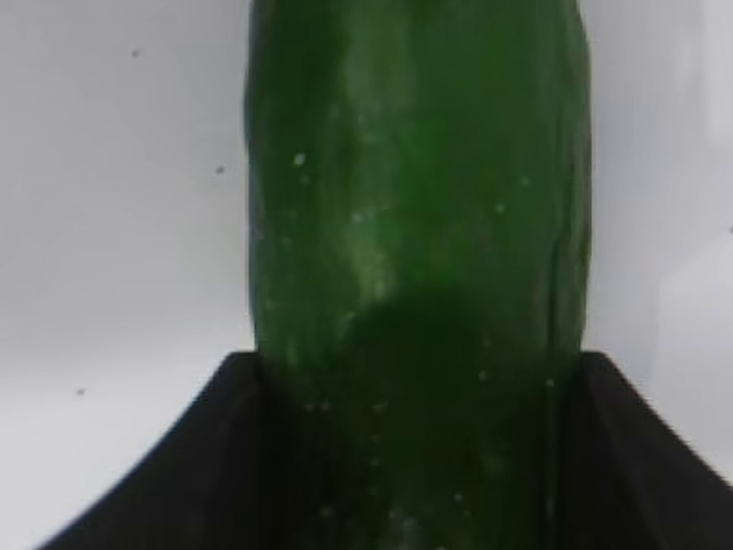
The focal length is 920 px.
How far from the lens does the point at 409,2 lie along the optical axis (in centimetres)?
9.3

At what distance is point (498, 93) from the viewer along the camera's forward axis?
9.6 centimetres

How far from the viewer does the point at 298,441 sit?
0.106 metres

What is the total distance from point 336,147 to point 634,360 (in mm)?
70

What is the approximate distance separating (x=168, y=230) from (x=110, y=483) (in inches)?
1.60

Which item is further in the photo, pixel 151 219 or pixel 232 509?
pixel 151 219

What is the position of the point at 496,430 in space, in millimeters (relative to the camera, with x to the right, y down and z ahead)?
(14, 17, 103)

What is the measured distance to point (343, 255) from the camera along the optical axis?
9.8 cm

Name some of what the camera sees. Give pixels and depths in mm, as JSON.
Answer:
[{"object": "cucumber", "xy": [419, 142], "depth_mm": 95}]

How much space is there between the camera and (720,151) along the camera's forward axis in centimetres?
13.5

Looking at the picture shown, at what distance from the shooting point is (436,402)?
0.100 m

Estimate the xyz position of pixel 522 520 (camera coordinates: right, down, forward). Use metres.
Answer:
(0.018, 0.028, 0.107)

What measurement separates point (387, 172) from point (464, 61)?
0.014 metres

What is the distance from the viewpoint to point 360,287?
0.098 meters

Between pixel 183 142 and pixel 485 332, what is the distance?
0.057 metres

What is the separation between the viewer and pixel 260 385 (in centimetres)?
10.9
